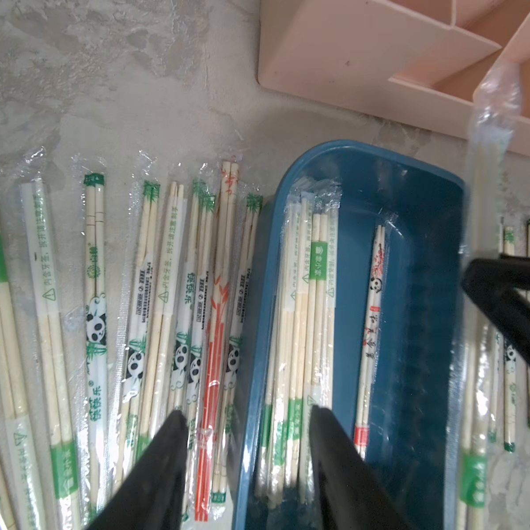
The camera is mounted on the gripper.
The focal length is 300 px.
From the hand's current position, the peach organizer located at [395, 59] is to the right.
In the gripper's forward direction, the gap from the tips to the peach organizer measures 0.151m.
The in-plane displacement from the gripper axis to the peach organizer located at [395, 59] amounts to 0.088m right and 0.108m up.
